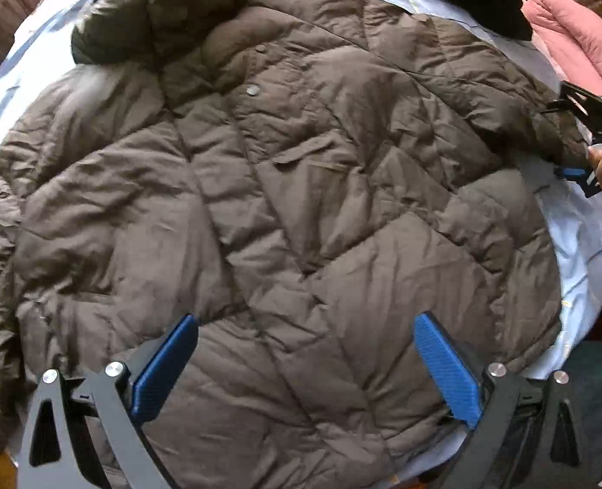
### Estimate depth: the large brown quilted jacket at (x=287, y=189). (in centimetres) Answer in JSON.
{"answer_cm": 20.3}

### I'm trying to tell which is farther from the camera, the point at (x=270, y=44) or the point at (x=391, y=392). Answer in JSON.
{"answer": "point at (x=270, y=44)"}

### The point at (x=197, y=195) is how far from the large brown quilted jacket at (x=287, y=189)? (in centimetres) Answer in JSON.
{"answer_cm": 7.0}

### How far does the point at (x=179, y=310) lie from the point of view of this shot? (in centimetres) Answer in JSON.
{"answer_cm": 17.3}

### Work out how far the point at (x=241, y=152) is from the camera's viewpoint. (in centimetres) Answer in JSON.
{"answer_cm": 20.2}

